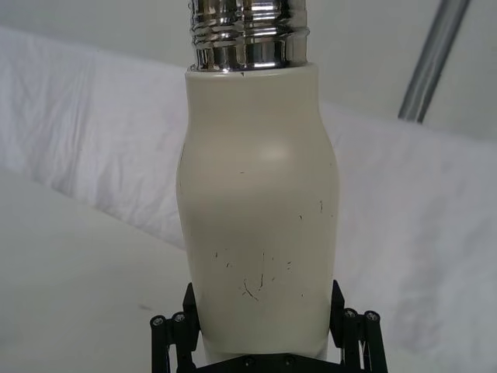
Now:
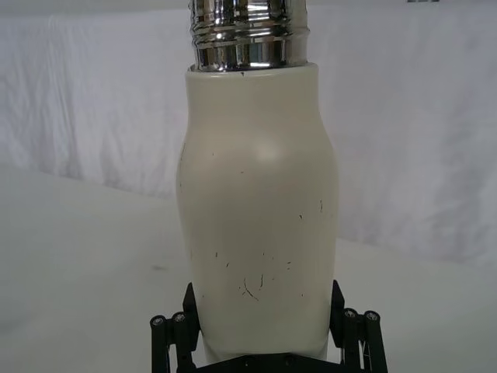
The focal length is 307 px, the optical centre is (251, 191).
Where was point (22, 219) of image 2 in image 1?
[13, 229]
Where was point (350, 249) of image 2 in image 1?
hidden
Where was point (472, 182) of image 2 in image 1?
[432, 278]
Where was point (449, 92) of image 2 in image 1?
[422, 199]
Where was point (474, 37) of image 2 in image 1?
[447, 161]
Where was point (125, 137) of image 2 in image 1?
[129, 168]
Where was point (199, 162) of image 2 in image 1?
moved
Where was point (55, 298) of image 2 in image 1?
[40, 319]
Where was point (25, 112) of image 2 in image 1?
[36, 121]
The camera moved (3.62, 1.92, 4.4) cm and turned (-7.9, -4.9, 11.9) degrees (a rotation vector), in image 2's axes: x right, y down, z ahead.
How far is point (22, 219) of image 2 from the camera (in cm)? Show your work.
Match in image 1: (13, 229)
Lens distortion: small
Without the rotation = (13, 229) rotated by (7.9, 4.9, -11.9) degrees = (63, 228)
Shift in x = 63 - 22 = 41 px
Pixels from centre = 63 - 251 = -188 px
Depth = (focal length * move right - pixels from centre * move ahead) / shift = (307 * 3.62 - (-188) * 4.4) / 41 = (1111.34 - (-827.2)) / 41 = 1938.54 / 41 = 47.3 cm
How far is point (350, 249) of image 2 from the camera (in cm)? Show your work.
Match in image 1: hidden, so can't triangulate
Estimated depth: about 42.5 cm
